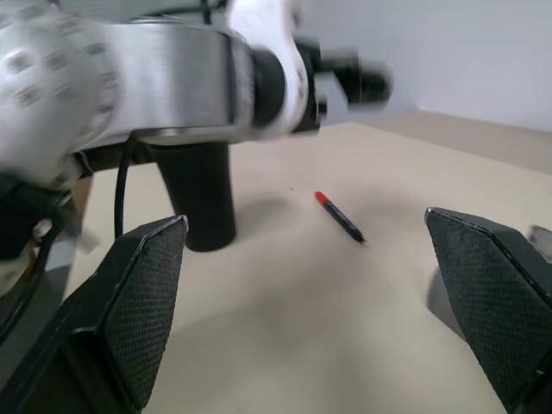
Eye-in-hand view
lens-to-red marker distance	14.4in.
